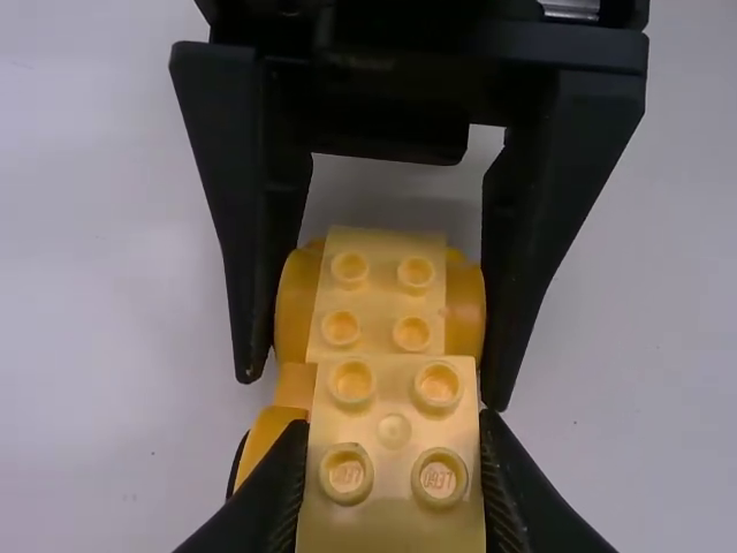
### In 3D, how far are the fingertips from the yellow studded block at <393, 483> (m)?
0.015 meters

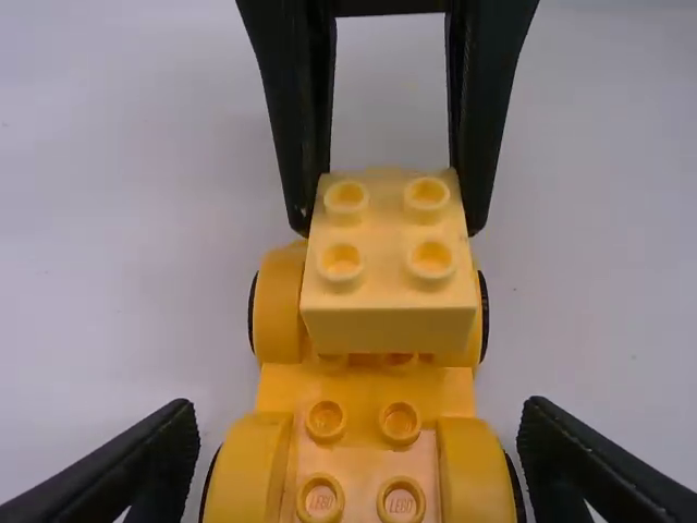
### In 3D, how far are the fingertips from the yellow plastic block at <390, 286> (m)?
0.035 meters

